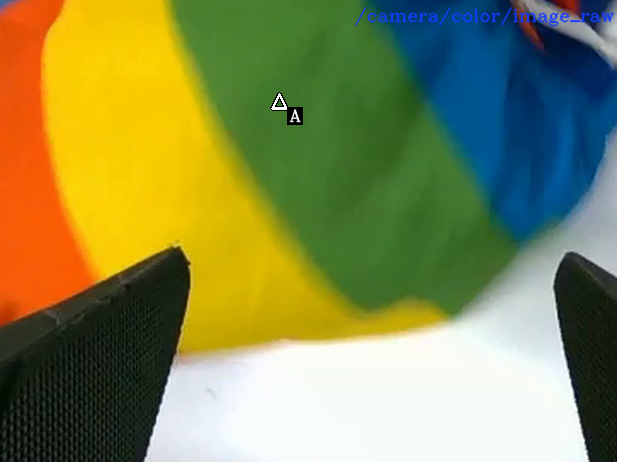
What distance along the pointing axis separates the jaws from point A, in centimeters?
around 9.4 cm

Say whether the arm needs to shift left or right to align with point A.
left

